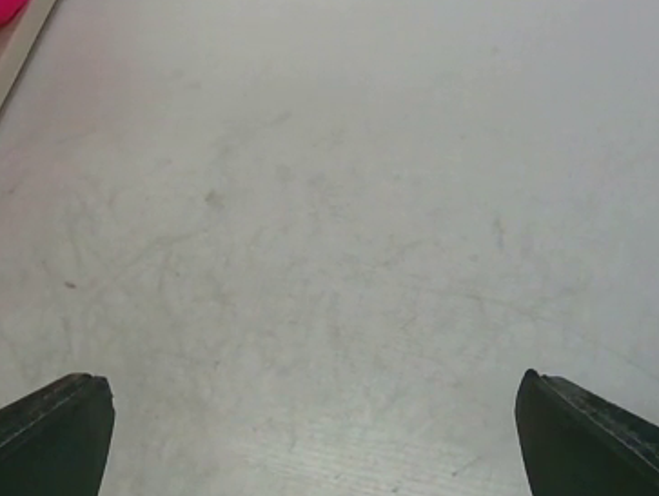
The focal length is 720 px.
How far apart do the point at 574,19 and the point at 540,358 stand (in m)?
0.273

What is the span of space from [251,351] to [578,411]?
0.383m

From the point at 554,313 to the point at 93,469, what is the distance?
36.0 cm

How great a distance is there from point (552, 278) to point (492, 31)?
21.6 centimetres

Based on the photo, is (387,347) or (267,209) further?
(267,209)

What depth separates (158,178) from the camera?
0.577 meters

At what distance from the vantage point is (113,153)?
0.602 m

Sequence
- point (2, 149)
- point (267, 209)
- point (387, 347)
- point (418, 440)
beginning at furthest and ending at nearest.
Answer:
point (2, 149) → point (267, 209) → point (387, 347) → point (418, 440)

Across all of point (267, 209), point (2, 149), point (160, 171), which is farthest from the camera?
point (2, 149)

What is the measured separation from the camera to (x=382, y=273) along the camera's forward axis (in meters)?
0.489

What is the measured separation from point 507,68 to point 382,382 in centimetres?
25.9

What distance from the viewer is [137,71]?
641 millimetres

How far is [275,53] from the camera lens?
612mm

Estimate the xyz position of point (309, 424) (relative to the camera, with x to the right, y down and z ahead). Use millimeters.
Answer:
(-13, 113, 451)

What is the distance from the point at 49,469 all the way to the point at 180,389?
37.7 cm

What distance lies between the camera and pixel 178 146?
58.8 cm

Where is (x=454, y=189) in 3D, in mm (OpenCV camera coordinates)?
(87, -40, 507)

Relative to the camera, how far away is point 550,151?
19.79 inches

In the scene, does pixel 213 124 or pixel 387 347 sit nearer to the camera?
pixel 387 347

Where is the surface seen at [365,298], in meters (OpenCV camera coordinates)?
(0.024, 0.035, 0.483)

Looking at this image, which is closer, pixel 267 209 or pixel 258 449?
pixel 258 449

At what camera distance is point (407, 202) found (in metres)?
0.511

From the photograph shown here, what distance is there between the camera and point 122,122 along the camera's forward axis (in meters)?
0.616
